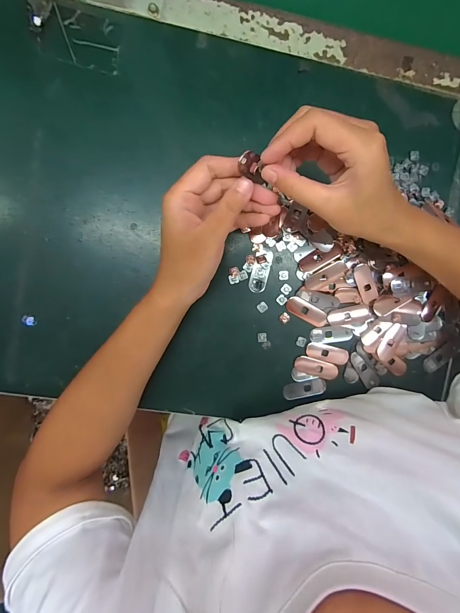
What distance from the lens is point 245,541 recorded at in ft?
0.745

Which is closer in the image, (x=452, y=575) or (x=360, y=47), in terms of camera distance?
(x=452, y=575)

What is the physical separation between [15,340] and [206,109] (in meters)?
0.310

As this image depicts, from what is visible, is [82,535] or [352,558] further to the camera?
[82,535]

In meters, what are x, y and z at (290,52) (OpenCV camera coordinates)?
(0.065, -0.271, 0.290)

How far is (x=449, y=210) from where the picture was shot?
1.020 ft

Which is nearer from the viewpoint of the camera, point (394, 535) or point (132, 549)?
point (394, 535)

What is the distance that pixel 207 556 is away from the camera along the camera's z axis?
0.234 metres

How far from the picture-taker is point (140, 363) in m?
0.283

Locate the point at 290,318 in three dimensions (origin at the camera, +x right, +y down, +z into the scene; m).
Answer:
(0.069, 0.010, 0.328)

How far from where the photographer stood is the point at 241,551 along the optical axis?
0.223m

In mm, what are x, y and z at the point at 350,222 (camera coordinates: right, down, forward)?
(92, -66, 214)

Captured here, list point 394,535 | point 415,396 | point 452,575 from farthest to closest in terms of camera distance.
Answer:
point 415,396 > point 394,535 > point 452,575

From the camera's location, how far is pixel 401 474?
0.218 metres

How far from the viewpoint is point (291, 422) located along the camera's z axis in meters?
0.290

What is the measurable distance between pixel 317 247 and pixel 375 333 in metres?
0.116

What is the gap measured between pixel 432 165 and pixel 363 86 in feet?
0.378

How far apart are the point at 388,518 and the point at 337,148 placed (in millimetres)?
249

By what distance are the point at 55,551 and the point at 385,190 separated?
368mm

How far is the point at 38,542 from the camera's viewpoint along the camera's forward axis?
0.861 ft

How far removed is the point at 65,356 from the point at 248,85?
34.2 cm

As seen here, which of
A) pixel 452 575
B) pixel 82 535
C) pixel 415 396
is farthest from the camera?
pixel 415 396

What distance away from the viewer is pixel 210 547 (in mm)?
239
